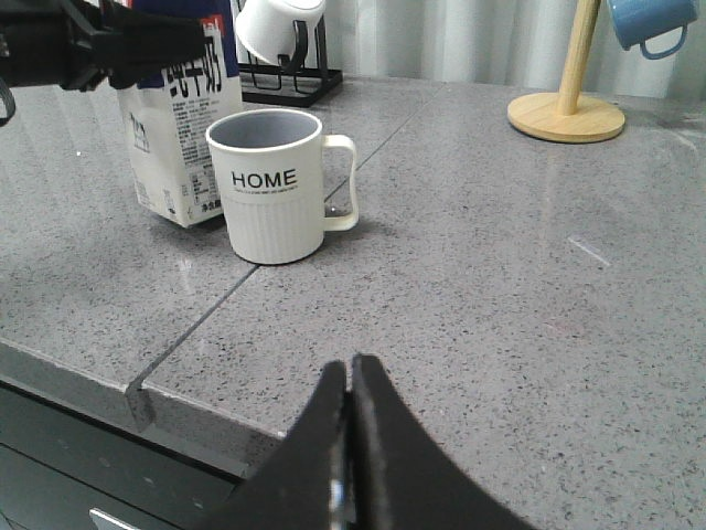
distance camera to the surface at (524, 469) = 26.4 cm
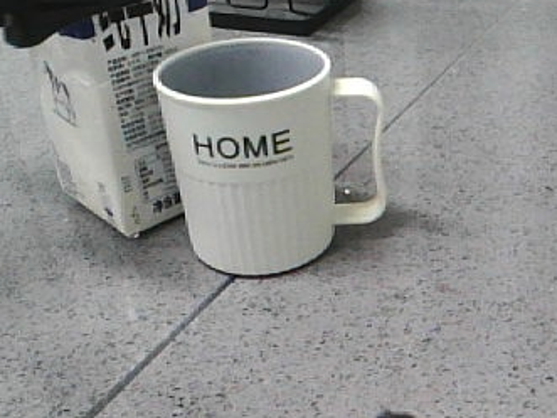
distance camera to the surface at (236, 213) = 39.6 cm
